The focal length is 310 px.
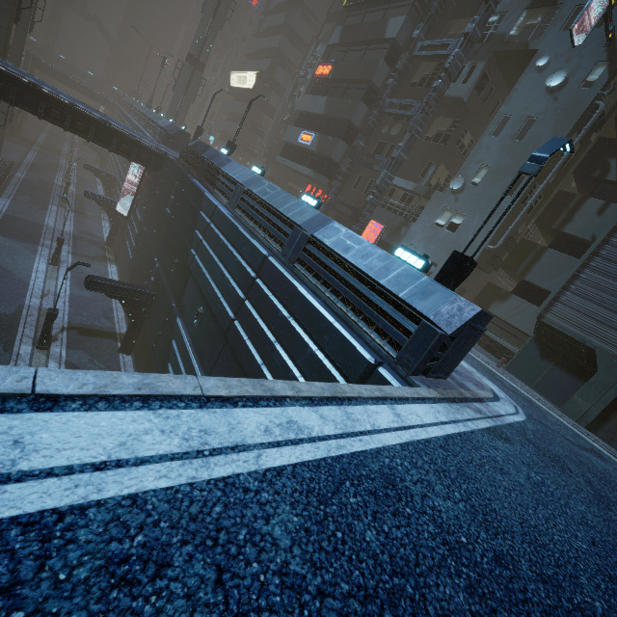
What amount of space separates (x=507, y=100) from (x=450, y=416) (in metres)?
21.5

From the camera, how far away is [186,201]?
18547 mm

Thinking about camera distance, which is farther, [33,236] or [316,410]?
[33,236]

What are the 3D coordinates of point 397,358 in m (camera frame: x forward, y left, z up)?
(7.08, -2.05, -1.14)

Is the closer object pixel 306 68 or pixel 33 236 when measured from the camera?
pixel 33 236

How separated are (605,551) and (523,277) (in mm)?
16173

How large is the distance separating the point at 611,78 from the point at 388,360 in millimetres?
20147

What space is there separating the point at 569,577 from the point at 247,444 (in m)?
4.00

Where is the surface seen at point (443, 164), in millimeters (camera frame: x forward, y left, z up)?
(23281, -10222, 10877)

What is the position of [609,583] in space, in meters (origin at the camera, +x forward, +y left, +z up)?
(3.80, -3.71, -3.39)

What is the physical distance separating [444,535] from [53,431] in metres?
3.48

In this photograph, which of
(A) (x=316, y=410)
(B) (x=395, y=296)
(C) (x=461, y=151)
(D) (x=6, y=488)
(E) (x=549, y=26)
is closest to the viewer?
(D) (x=6, y=488)

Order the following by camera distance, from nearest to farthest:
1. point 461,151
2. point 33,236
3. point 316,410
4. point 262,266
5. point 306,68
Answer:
point 316,410
point 262,266
point 461,151
point 33,236
point 306,68

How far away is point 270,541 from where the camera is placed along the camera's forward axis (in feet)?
6.92

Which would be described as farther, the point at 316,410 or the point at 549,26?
the point at 549,26

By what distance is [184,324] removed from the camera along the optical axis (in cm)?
1581

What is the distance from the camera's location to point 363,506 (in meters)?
2.82

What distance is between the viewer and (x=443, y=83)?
67.2 ft

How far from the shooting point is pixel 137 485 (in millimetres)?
1980

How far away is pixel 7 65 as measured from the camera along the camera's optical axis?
61.2 feet

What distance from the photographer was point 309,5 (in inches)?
1574

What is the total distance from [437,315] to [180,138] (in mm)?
30122

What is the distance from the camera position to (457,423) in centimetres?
581
